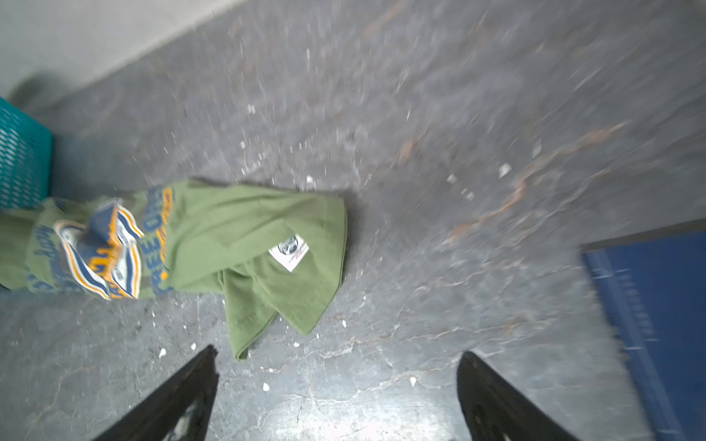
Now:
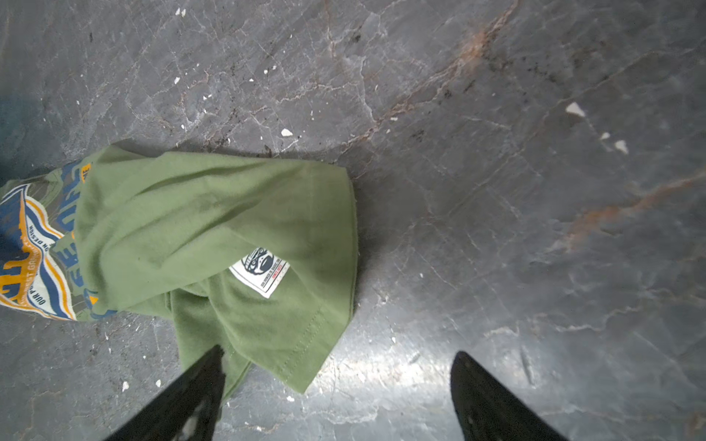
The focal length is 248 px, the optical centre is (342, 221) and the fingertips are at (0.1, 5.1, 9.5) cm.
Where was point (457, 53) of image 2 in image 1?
[401, 148]
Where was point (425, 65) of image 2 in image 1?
[385, 152]
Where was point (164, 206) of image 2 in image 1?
[232, 214]
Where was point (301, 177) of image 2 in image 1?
[319, 200]
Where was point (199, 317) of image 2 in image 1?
[241, 287]
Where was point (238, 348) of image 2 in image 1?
[269, 301]
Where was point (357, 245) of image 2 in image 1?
[346, 242]
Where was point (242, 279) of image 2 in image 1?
[277, 258]
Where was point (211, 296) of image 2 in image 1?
[254, 269]
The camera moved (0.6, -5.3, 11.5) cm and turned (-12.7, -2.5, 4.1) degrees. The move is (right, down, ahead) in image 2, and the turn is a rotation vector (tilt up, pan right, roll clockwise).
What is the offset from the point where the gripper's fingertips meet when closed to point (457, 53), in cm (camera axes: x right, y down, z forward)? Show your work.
Same point in image 1: (401, 148)
Lens distortion: small
Corrected for the turn = (401, 148) rotated by (12.7, 2.5, -4.1) degrees = (411, 77)
Disparity in x = 411 - 457 = -46 px
Pixels from centre = 411 - 342 = 69 px
Depth = (focal length * move right - pixels from centre * move ahead) / disparity = (248 * 0.6 - 69 * 11.5) / (-46) = (148.8 - 793.5) / (-46) = -644.7 / (-46) = 14.0 cm
Right of the camera: about 6.5 cm
Down from the camera: about -8.9 cm
Offset = (right, down, depth) - fingertips = (6.5, -8.9, 14.0) - (0.1, 5.1, 9.5) = (6.4, -14.0, 4.5) cm
If I closed now, would that point be between the fingertips? no
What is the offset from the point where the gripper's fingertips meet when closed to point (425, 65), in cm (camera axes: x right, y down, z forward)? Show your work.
Same point in image 1: (385, 152)
Lens distortion: small
Corrected for the turn = (385, 152) rotated by (12.7, 2.5, -4.1) degrees = (393, 83)
Disparity in x = 393 - 425 = -32 px
Pixels from centre = 393 - 342 = 51 px
Depth = (focal length * move right - pixels from centre * move ahead) / disparity = (248 * 0.6 - 51 * 11.5) / (-32) = (148.8 - 586.5) / (-32) = -437.7 / (-32) = 13.7 cm
Right of the camera: about 4.6 cm
Down from the camera: about -8.1 cm
Offset = (right, down, depth) - fingertips = (4.6, -8.1, 13.7) - (0.1, 5.1, 9.5) = (4.5, -13.2, 4.2) cm
If I closed now, would that point be between the fingertips? no
